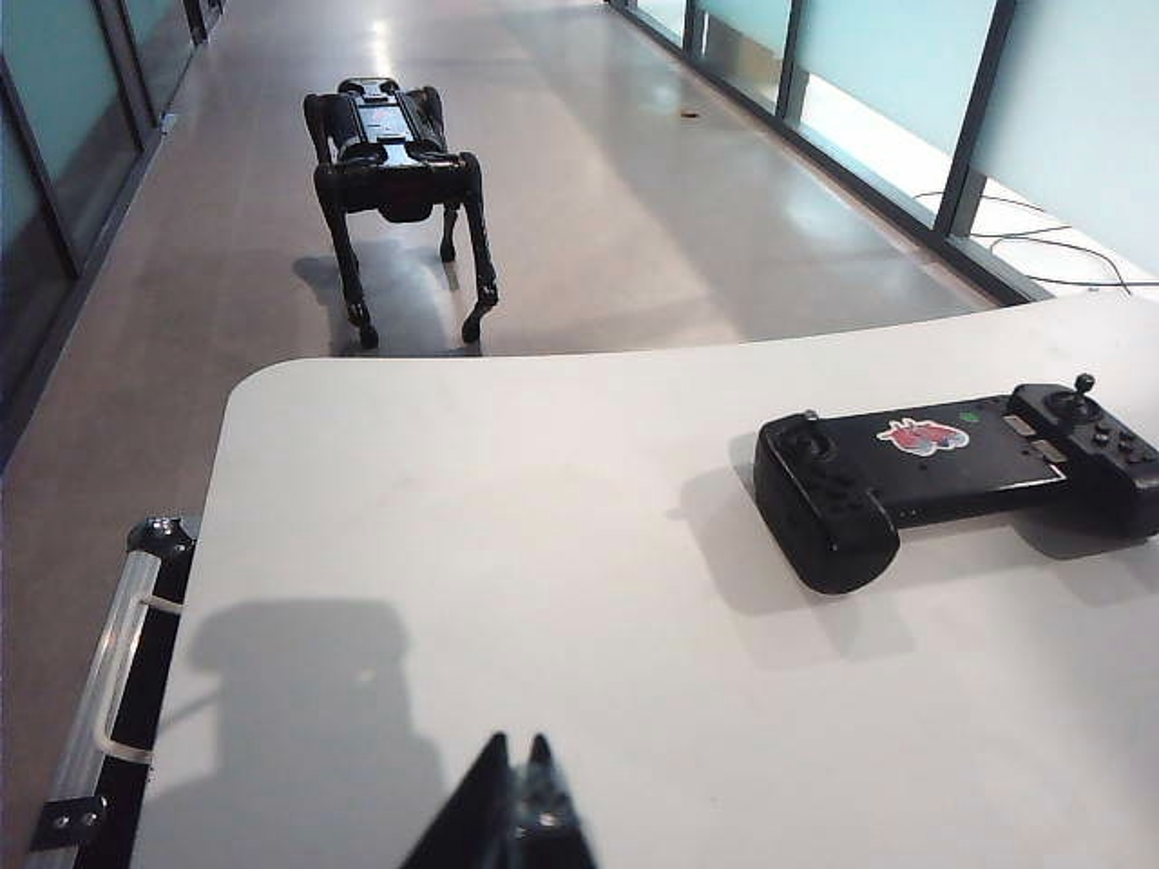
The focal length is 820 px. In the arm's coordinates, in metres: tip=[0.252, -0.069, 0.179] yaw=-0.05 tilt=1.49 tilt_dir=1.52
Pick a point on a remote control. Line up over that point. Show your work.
Remote control: pixel (960, 471)
Spot straight below the gripper: below the picture
Gap right in the picture ≈ 0.203 m
Gap up in the picture ≈ 0.308 m
Picture right, in the arm's axes = (cos(yaw), sin(yaw)) = (cos(-0.05), sin(-0.05)) = (0.999, -0.050)
Picture up, in the arm's axes = (-sin(yaw), cos(yaw)) = (0.050, 0.999)
Move = gap right × picture right + gap up × picture up = 0.203 × (0.999, -0.050) + 0.308 × (0.050, 0.999) = (0.218, 0.298) m
Target = tip + move = (0.252, -0.069) + (0.218, 0.298) = (0.470, 0.229) m
Length of the move = √(0.218² + 0.298²) = 0.369 m
Lined up before the move (within 0.02 m)? 0.369 ≥ 0.02, so no
